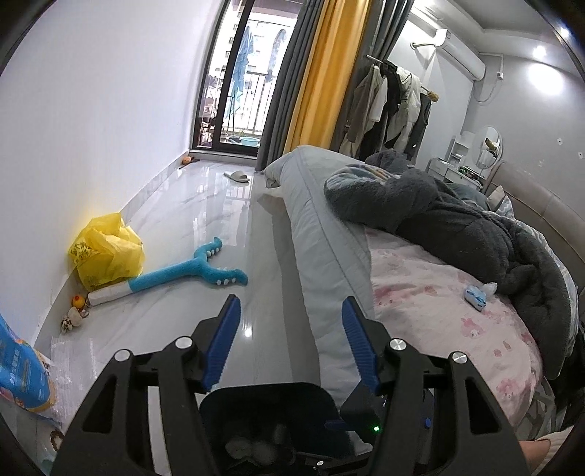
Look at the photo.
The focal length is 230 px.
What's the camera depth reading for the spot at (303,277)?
approximately 64.0 cm

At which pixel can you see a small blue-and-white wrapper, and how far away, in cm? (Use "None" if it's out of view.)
(475,297), 32.8 cm

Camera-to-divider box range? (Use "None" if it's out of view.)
None

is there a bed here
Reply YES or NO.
YES

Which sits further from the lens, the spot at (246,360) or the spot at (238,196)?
the spot at (238,196)

